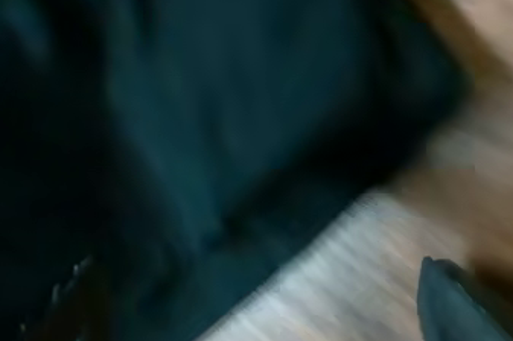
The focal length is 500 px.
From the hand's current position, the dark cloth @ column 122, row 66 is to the left.
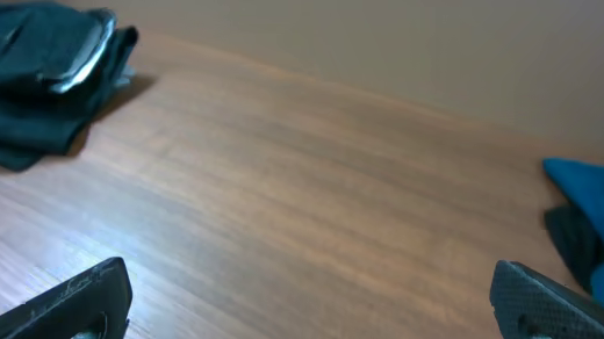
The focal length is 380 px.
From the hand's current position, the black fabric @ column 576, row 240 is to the right.
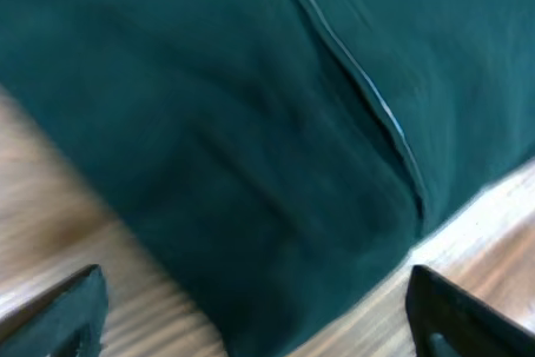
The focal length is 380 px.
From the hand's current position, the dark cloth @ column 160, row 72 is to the left.
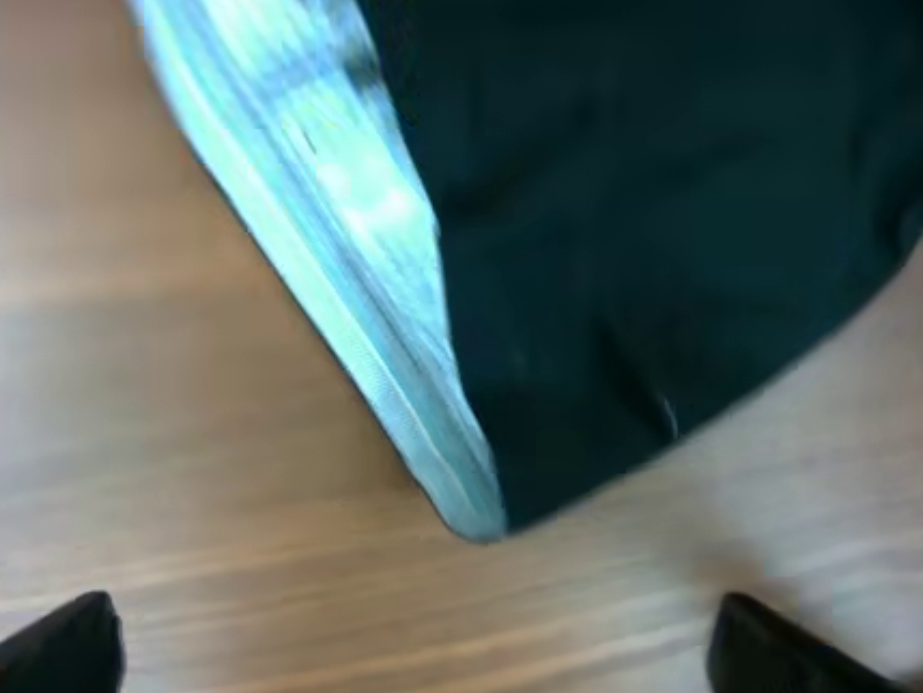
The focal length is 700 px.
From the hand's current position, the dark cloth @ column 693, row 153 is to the right.
